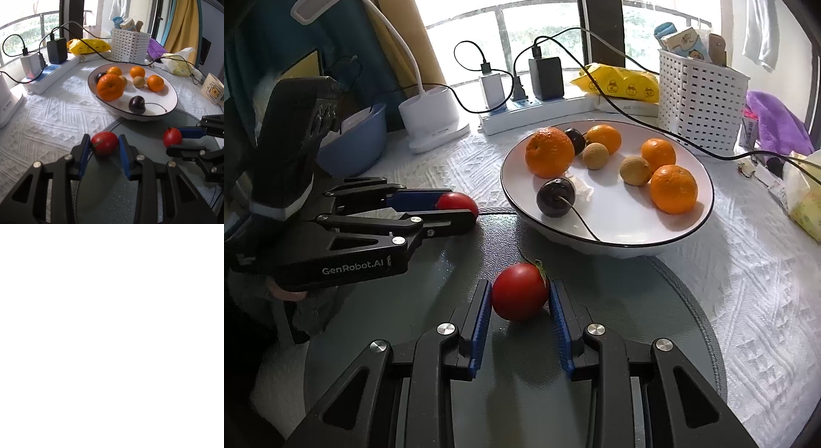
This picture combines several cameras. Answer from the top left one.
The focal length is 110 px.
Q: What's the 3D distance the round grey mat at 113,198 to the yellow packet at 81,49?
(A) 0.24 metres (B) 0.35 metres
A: B
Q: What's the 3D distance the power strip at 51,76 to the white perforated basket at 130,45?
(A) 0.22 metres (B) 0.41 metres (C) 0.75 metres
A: A
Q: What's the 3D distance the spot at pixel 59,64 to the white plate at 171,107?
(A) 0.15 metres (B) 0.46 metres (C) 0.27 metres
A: C
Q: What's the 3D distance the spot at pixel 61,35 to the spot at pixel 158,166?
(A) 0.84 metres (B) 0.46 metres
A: B
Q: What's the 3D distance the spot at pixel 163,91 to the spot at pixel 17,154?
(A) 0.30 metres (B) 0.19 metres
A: A
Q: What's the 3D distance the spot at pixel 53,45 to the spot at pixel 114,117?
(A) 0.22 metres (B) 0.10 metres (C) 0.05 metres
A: A
